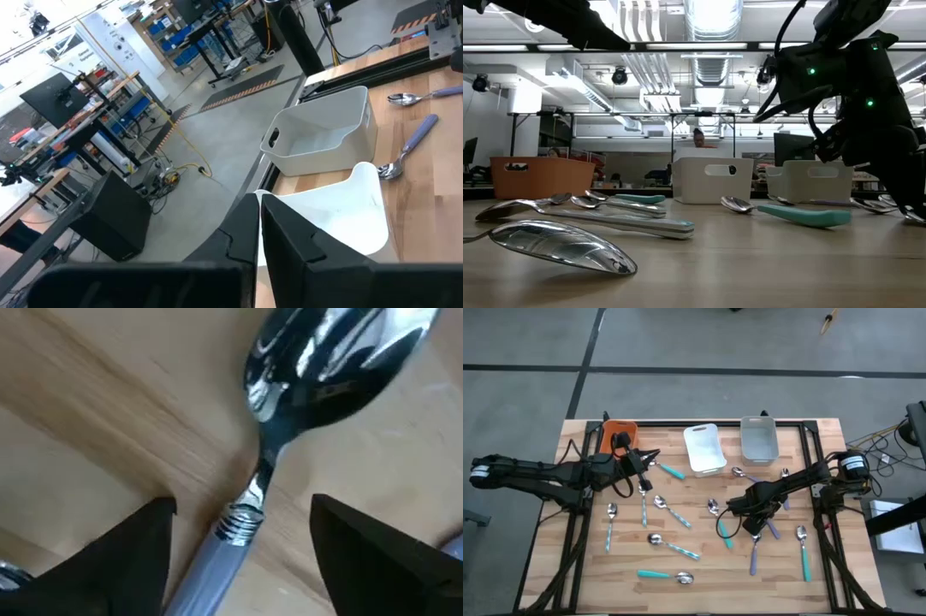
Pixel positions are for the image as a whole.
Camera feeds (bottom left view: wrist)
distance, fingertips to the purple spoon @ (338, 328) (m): 0.06
